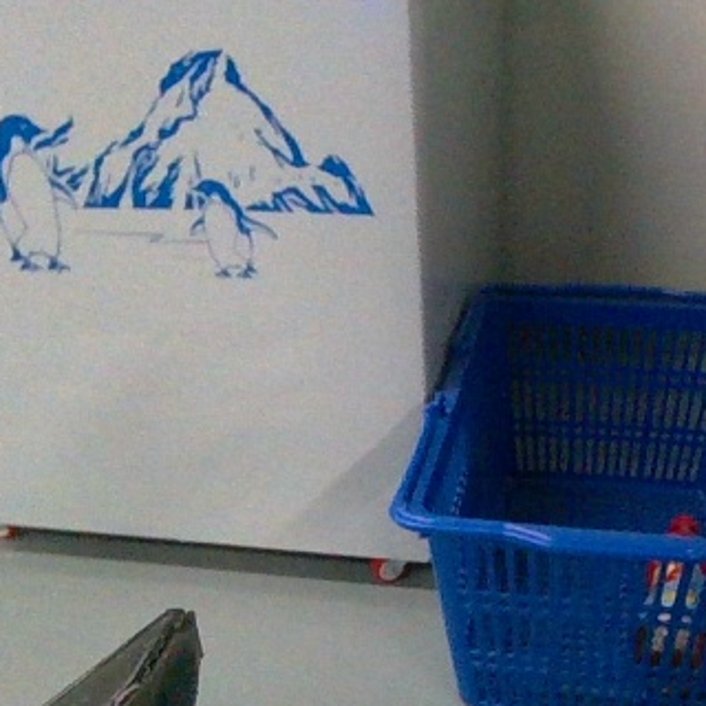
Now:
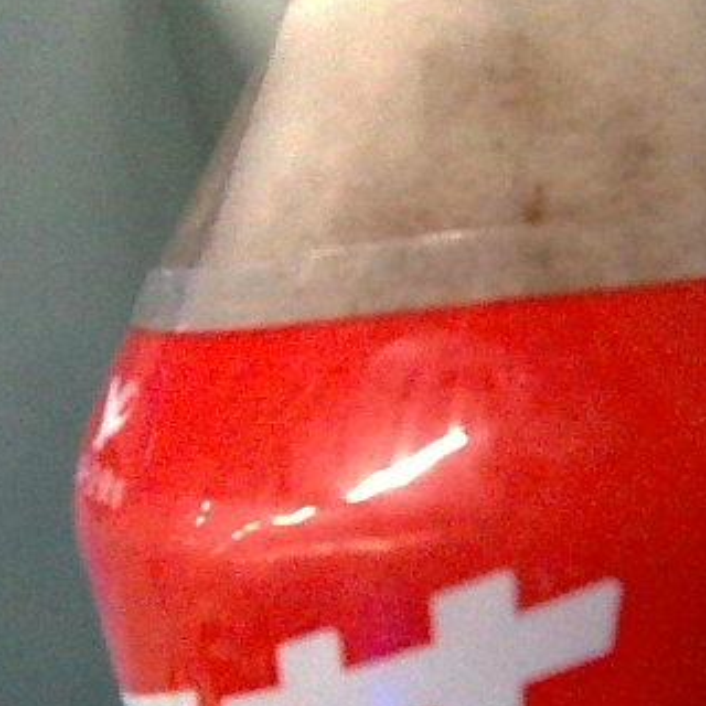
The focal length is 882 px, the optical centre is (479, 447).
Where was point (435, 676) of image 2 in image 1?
out of view
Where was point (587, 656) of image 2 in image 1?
out of view
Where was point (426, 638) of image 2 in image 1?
out of view
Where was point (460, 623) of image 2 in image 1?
out of view
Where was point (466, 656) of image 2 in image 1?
out of view
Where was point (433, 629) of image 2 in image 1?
out of view
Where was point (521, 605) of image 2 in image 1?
out of view
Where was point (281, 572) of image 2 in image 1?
out of view
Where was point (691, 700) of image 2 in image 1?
out of view
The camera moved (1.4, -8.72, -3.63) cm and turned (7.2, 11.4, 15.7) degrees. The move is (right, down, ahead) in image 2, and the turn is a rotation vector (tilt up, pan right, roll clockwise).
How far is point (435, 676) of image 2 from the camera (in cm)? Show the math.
Match in image 1: out of view, so can't triangulate
Depth: about 5.6 cm
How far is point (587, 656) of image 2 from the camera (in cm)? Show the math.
Match in image 1: out of view, so can't triangulate
Depth: about 5.6 cm
